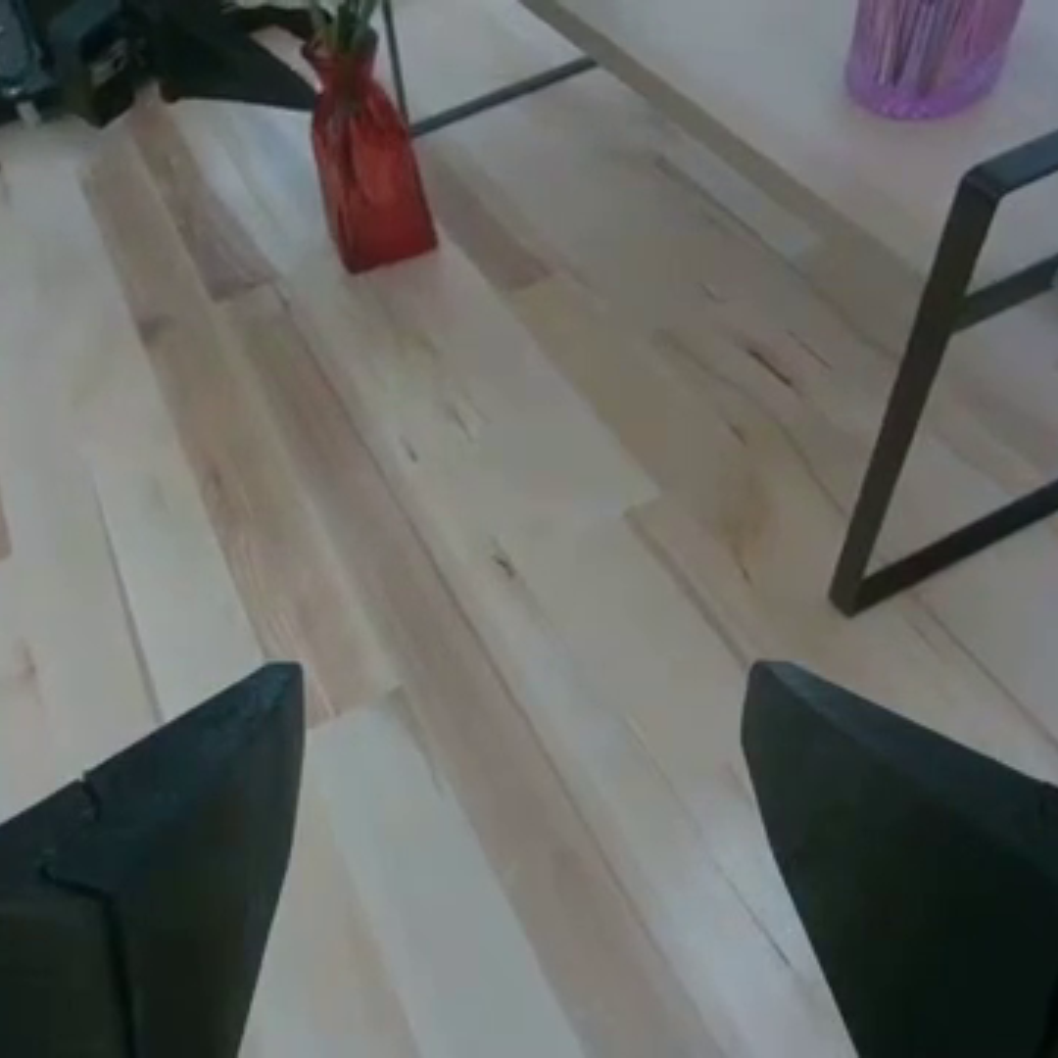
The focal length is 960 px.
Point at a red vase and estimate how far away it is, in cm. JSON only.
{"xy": [377, 210], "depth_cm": 48.5}
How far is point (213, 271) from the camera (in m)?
0.534
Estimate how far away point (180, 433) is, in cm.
46.0
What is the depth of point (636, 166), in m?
0.535
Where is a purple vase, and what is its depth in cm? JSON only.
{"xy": [924, 63], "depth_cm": 27.2}
